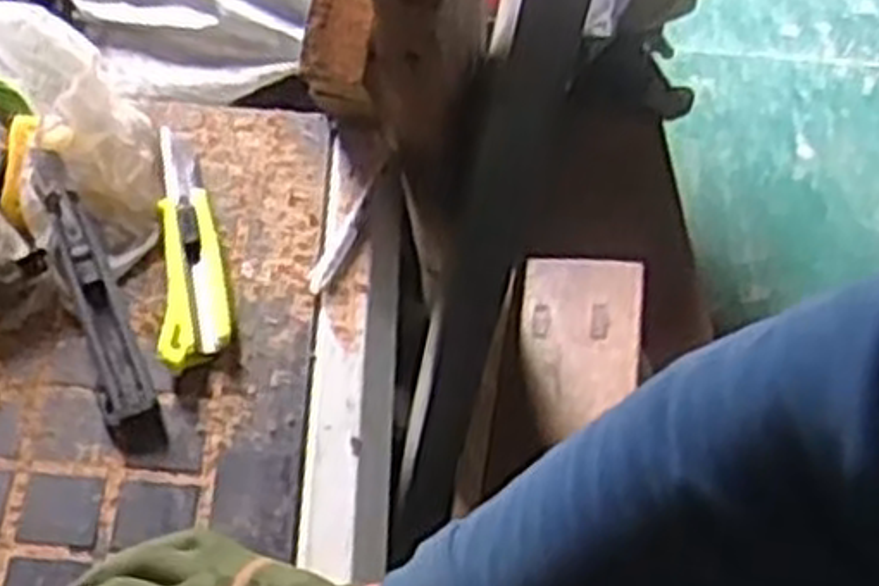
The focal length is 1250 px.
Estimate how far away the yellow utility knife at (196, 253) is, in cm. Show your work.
Edge pixels: (177, 135), (175, 377)
Physical size parallel to the image plane ≈ 14.9 cm
Size in the image = √((177 − 175)² + (377 − 135)²) = 242 px
Depth = focal length × physical size / size in the image = 1250 × 14.9 / 242 = 77.0 cm
